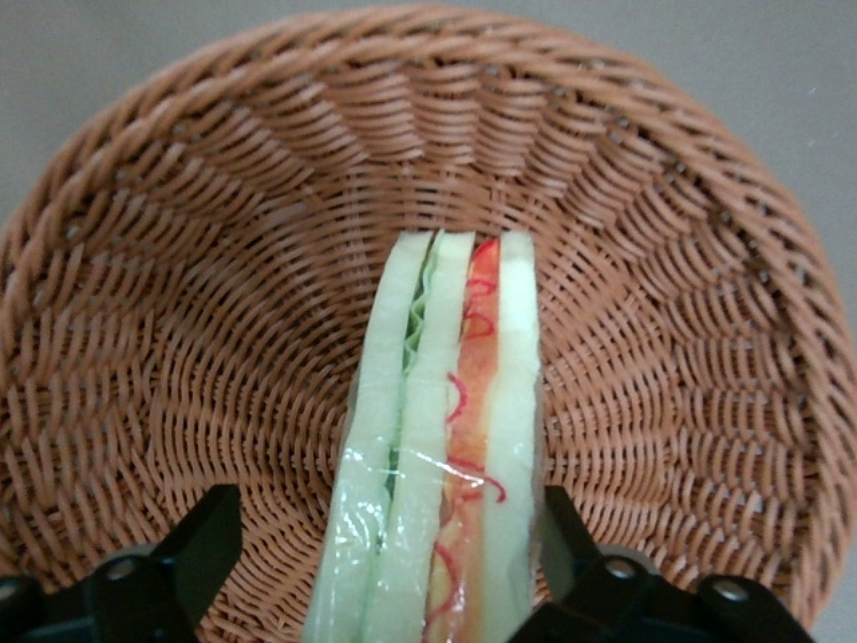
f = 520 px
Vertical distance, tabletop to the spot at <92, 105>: 0.000 m
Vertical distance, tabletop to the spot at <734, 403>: 0.032 m
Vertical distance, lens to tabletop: 0.210 m
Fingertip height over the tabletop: 0.060 m
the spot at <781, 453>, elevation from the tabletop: 0.046 m
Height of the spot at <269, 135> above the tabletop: 0.037 m
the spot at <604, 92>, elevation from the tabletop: 0.057 m
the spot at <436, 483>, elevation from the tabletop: 0.092 m
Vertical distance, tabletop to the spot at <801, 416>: 0.053 m
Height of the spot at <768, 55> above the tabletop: 0.000 m
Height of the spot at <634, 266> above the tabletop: 0.016 m
